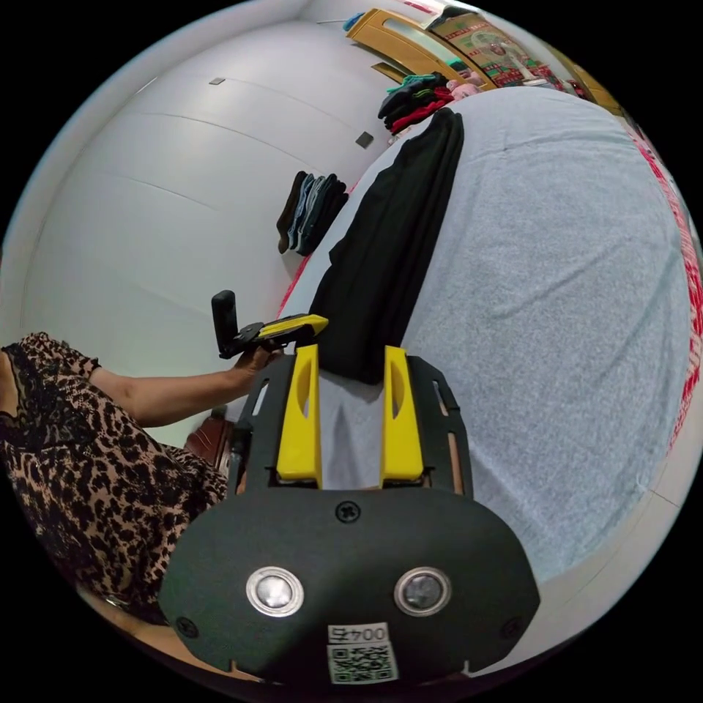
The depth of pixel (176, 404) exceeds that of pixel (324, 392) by 44 mm.
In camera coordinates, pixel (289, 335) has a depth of 359 mm.
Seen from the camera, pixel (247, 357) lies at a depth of 387 mm.
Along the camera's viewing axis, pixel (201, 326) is 1107 mm out.
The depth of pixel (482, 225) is 146 mm.
